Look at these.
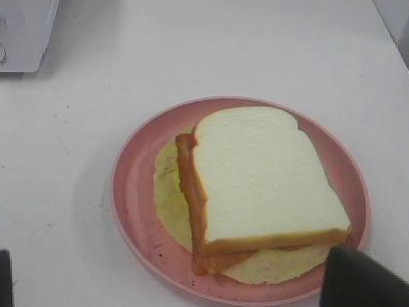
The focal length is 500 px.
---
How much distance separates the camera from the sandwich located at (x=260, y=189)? About 38.3 cm.
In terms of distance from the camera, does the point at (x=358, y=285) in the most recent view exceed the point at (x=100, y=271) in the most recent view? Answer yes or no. No.
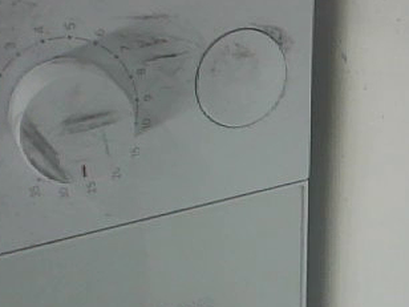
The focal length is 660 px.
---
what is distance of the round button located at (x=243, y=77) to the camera About 23.6 cm.
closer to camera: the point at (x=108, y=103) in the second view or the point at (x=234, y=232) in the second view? The point at (x=108, y=103) in the second view.
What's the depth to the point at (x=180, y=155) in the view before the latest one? About 41.4 cm.
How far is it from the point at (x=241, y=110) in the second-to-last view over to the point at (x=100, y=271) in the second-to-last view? About 17.9 cm.
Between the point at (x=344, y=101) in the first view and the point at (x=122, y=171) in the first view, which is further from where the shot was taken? The point at (x=344, y=101) in the first view.
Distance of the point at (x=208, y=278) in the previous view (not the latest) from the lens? About 38.2 cm.
